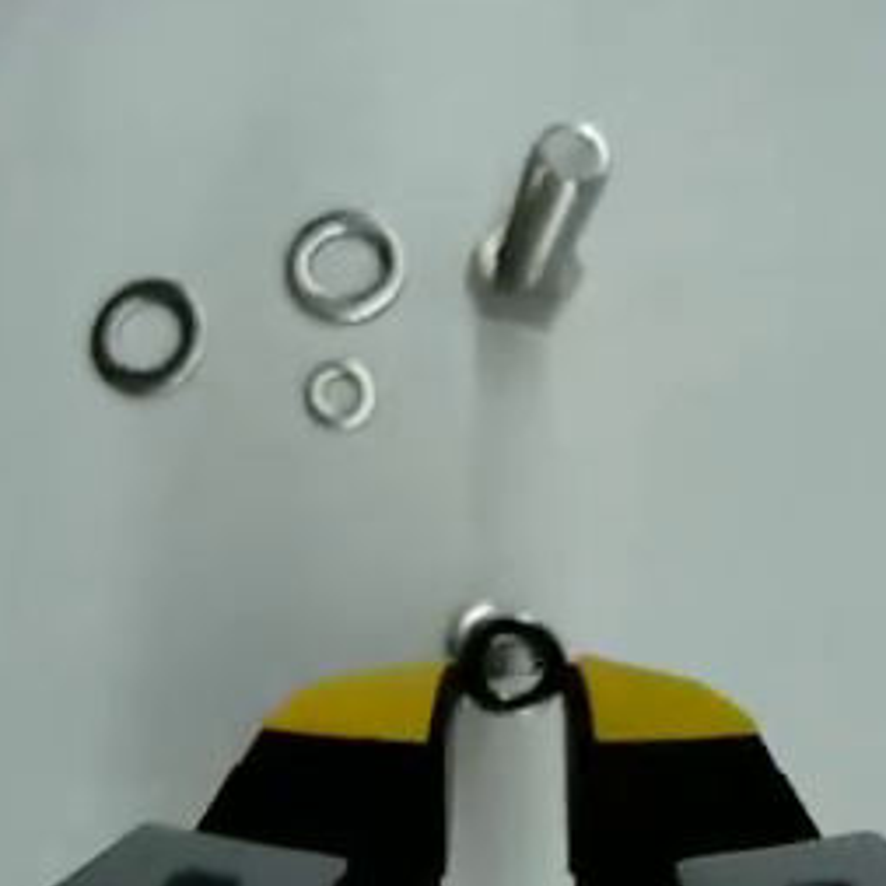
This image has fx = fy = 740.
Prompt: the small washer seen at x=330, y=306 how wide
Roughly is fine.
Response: My estimate is 0.03 meters.

